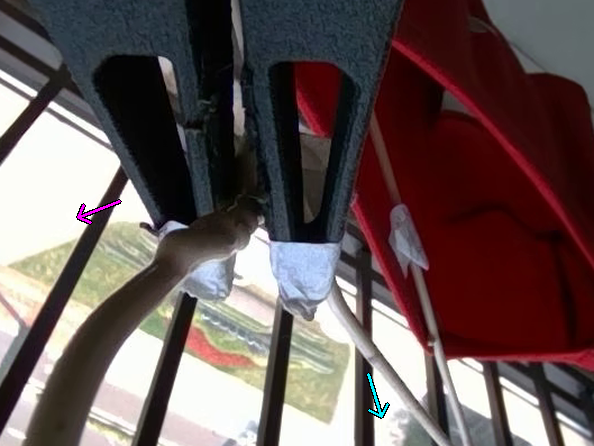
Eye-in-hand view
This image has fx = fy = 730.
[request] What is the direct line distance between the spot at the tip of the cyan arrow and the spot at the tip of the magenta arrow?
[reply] 48.1 centimetres
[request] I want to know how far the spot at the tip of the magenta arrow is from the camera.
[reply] 87.8 centimetres
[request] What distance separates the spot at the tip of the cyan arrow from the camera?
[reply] 99.9 centimetres
